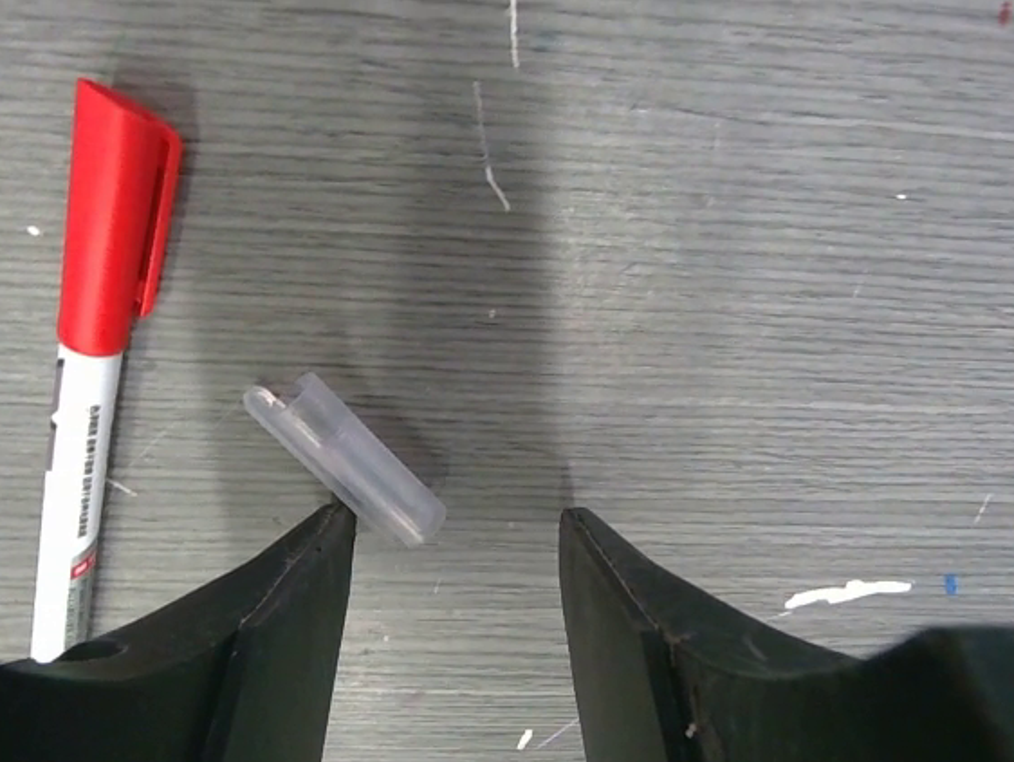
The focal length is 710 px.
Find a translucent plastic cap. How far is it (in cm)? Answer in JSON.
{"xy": [313, 423], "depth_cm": 13.8}
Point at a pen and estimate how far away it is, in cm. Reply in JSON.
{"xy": [127, 152], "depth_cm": 10.3}
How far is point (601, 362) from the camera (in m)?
0.136
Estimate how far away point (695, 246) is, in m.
0.126
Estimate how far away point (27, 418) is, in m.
0.134
